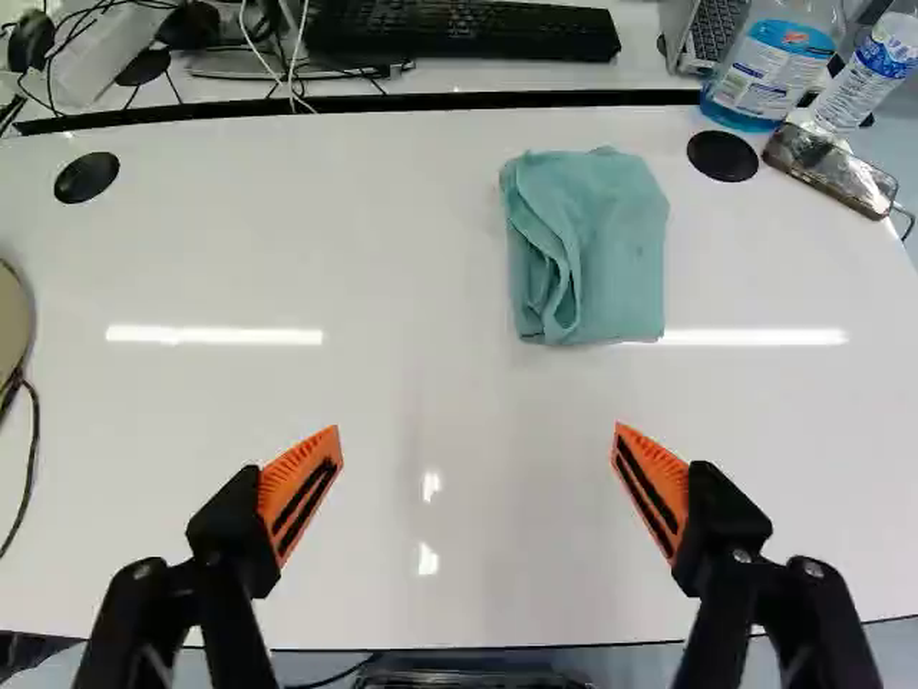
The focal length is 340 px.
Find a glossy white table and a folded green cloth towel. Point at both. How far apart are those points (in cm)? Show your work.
Glossy white table: at (416, 287), depth: about 37.1 cm
Folded green cloth towel: at (595, 251), depth: about 35.4 cm
Offset across the image: about 19.1 cm
Depth offset = 37.1 - 35.4 = 1.7 cm
Straight-line distance = sqrt(offset across the image^2 + depth offset^2) = sqrt(19.1^2 + 1.7^2) = 19.2 cm
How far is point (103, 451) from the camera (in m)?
0.308
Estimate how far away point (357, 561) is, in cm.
27.8
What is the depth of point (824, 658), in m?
0.077
